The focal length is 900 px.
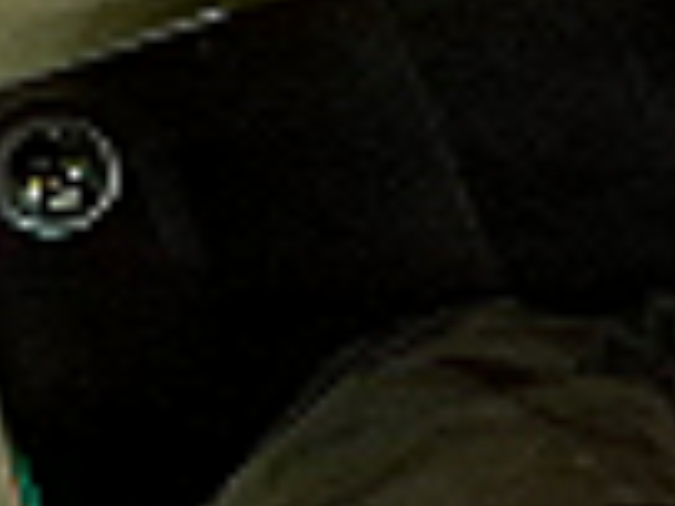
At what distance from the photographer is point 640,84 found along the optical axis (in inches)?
18.10

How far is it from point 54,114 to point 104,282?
80mm

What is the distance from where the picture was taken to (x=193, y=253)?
426 millimetres

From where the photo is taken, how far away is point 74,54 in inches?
27.08

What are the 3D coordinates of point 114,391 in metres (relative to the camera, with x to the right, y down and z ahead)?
(-0.094, 0.060, 0.413)

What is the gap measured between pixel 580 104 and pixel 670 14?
77 millimetres

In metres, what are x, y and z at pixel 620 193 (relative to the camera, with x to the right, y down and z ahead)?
(0.144, -0.030, 0.443)

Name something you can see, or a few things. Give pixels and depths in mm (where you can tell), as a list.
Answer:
- trash bag (461, 501)
- base plate (590, 94): 459 mm

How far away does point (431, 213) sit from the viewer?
431 mm

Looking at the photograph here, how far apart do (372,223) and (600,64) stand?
0.153 metres

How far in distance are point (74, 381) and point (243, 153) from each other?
0.125 metres

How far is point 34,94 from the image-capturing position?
0.433 m

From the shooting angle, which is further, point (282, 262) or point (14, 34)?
point (14, 34)

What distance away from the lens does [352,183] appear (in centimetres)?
43.4

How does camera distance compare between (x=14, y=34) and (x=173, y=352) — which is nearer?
(x=173, y=352)

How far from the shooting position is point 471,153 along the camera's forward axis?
454 millimetres

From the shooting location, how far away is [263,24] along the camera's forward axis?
448mm
